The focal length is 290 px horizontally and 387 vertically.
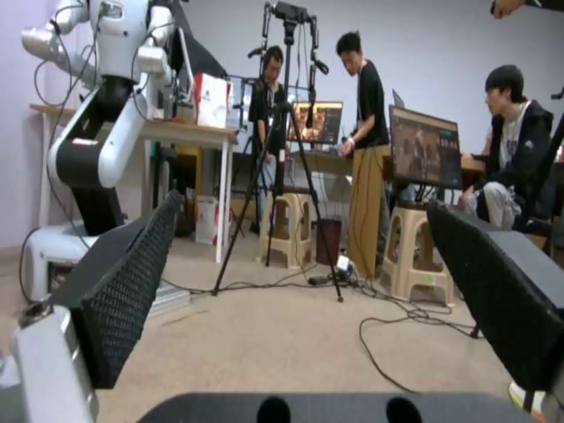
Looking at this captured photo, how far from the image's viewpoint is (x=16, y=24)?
1.787m

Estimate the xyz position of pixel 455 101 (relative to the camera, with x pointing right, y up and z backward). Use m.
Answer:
(2.654, 1.264, -4.415)

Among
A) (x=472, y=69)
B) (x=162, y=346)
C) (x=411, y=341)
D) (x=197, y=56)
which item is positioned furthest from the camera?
(x=472, y=69)

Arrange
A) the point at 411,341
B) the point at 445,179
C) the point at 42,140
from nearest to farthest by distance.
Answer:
1. the point at 411,341
2. the point at 445,179
3. the point at 42,140

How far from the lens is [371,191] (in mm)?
1991

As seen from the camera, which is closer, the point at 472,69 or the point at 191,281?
the point at 191,281

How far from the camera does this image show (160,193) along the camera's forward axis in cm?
285.7

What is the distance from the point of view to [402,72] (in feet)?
14.668

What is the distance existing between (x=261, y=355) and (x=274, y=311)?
1.170ft

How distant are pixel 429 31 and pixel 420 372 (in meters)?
4.586

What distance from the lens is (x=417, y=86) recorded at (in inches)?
175.53

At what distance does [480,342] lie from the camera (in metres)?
1.249

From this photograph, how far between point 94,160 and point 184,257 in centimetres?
100.2

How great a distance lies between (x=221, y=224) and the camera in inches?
77.06

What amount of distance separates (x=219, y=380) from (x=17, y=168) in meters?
1.942

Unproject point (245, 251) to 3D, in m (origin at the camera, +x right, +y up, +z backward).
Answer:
(-0.317, -0.255, -2.391)

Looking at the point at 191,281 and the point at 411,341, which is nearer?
the point at 411,341

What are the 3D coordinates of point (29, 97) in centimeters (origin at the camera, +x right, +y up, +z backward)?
(-169.0, 56.1, -189.4)

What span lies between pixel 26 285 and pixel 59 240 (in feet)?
0.698

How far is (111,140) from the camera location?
1170mm

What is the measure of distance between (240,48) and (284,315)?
155.78 inches

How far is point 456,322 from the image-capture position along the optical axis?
142.9cm
